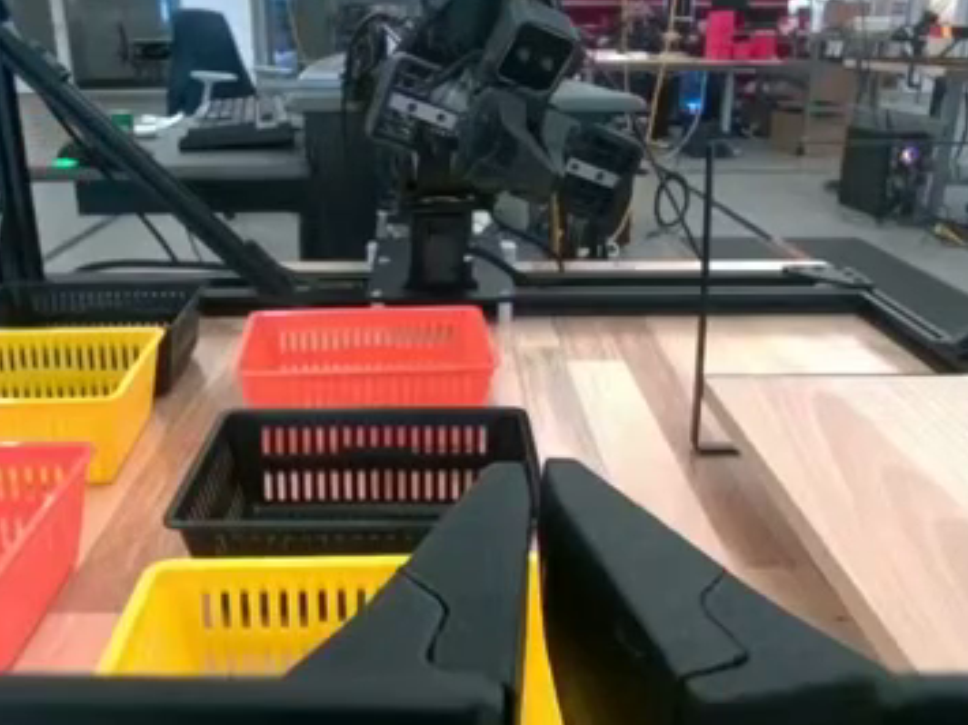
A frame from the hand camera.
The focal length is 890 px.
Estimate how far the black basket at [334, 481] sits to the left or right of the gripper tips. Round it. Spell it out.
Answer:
Three inches left.
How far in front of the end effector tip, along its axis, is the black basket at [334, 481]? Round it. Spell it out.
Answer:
Thirteen inches.
